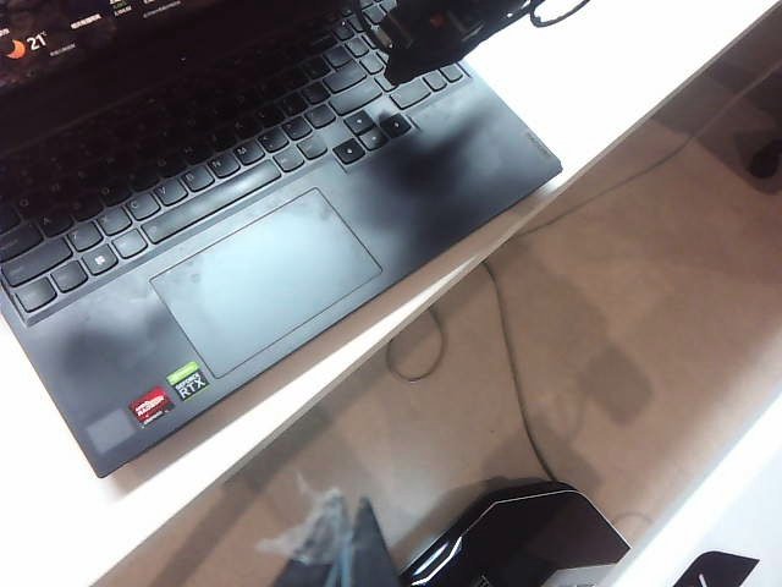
Hey, how wide's the touchpad at (251, 287)? (in inches) Spell it out. Answer: Three inches.
How long is it, the touchpad at (251, 287)? (in inches) Spell it out. Answer: Five inches.
